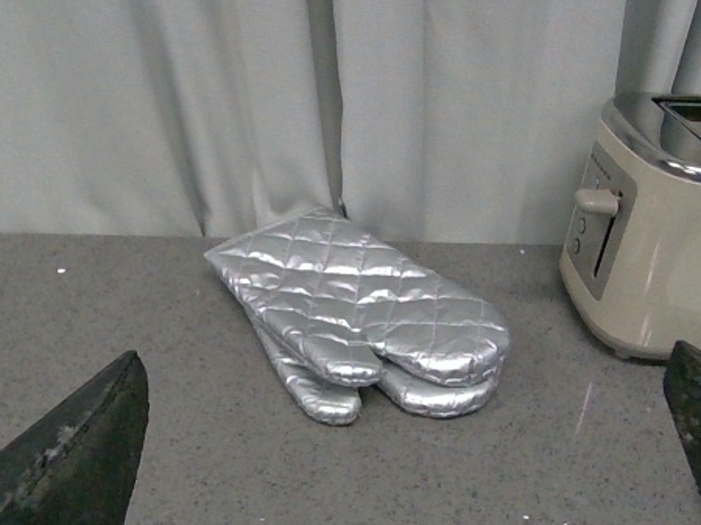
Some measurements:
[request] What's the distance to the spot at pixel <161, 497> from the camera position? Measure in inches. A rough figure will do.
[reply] roughly 16 in
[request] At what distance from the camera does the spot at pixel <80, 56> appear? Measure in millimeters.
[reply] roughly 568 mm
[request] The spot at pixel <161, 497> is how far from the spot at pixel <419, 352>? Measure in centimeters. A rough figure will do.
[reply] roughly 21 cm
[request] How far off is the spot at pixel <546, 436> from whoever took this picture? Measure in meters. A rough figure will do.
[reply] roughly 0.46 m
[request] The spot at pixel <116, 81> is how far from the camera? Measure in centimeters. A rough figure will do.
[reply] roughly 58 cm
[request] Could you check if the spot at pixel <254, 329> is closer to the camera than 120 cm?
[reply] yes
